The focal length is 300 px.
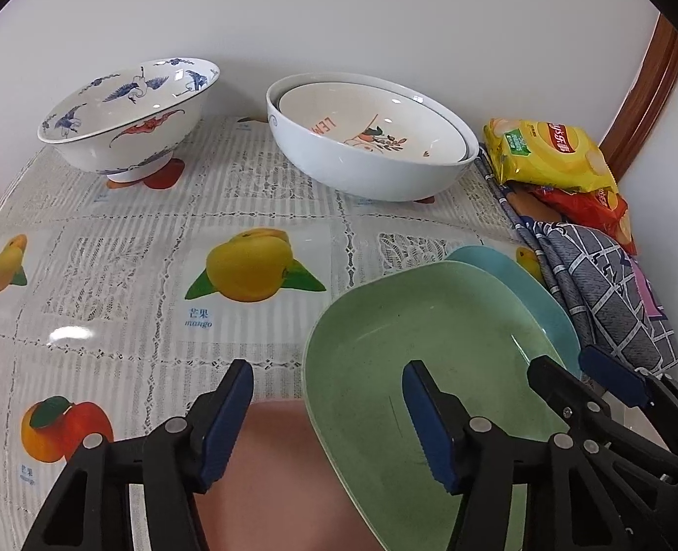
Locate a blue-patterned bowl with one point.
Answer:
(132, 113)

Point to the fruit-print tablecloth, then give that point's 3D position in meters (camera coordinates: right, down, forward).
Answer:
(136, 267), at (-0.140, -0.007, 0.176)

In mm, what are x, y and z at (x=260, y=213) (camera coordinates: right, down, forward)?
(-60, -48, 226)

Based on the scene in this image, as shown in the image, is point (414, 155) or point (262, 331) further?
point (414, 155)

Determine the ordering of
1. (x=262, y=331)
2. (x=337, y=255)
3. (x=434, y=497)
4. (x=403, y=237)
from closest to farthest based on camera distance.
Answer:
(x=434, y=497) → (x=262, y=331) → (x=337, y=255) → (x=403, y=237)

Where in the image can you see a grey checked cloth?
(603, 296)

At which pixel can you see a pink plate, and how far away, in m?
(274, 502), 0.114 m

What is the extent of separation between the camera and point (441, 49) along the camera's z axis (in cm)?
28.7

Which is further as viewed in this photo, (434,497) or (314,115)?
(314,115)

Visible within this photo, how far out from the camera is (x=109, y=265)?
17.3cm

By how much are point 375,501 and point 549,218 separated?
377 millimetres

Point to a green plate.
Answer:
(426, 355)

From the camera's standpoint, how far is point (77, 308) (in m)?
0.15

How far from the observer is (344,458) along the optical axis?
105 mm

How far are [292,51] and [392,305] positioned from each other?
1.029 ft

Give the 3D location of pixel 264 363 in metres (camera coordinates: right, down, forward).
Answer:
(-0.042, 0.049, 0.161)

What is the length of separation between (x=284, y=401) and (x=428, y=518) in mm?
87

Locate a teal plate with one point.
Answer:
(524,285)

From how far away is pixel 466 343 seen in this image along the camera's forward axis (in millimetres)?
156

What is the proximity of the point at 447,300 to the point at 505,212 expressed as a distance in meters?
0.22

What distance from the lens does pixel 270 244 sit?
0.20 meters

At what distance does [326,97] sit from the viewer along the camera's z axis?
0.29m

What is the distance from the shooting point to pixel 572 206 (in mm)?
309
